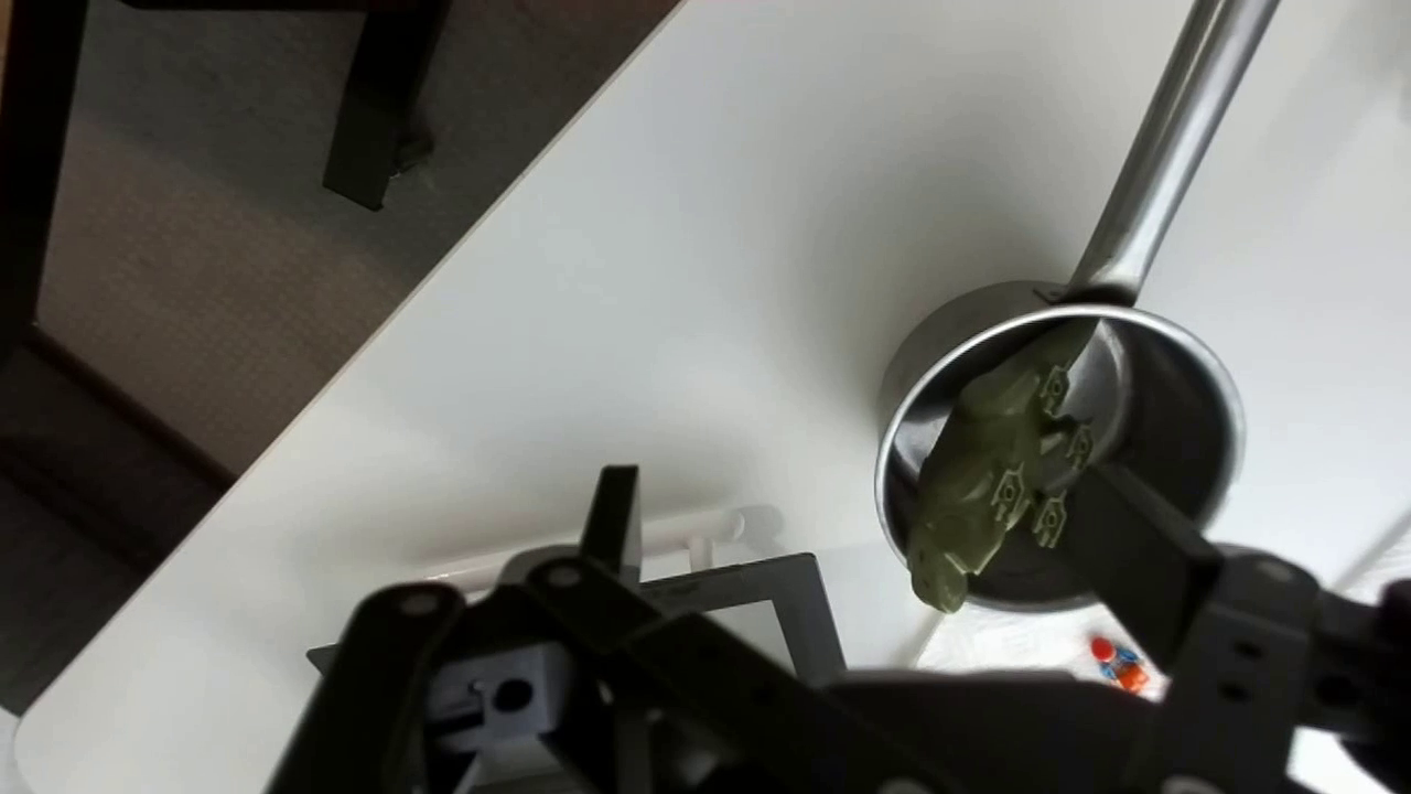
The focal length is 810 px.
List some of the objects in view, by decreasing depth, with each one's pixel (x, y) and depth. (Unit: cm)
white cloth: [973, 639], 49.3 cm
metal saucepan: [1159, 403], 37.8 cm
green toy crocodile: [977, 482], 35.7 cm

